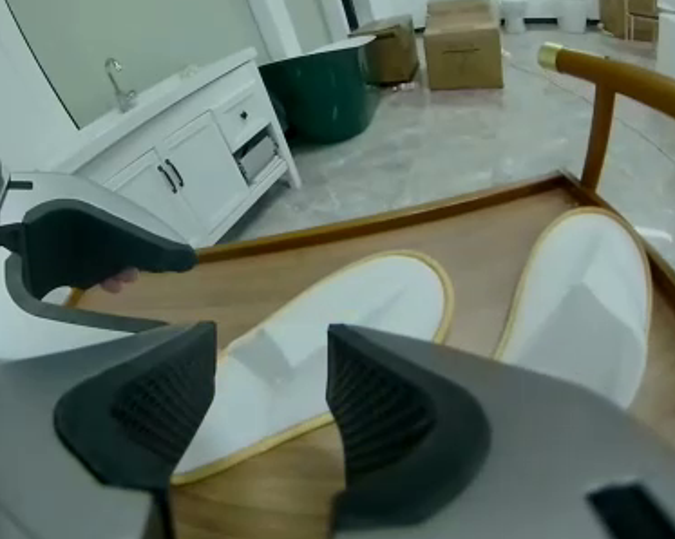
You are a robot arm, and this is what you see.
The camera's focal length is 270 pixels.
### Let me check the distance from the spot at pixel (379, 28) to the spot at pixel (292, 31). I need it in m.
0.78 m.

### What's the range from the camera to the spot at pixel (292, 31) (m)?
1.58 m.

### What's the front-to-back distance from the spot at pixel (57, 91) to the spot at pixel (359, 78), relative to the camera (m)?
0.81 m.

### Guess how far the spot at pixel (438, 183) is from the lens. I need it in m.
1.26 m.

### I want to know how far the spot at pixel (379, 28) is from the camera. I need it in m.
1.77 m.

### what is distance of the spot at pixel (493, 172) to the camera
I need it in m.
1.21 m.

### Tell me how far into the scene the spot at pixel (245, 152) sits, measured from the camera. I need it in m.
1.09 m.

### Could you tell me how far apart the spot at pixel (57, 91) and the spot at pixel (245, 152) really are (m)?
0.97 m.

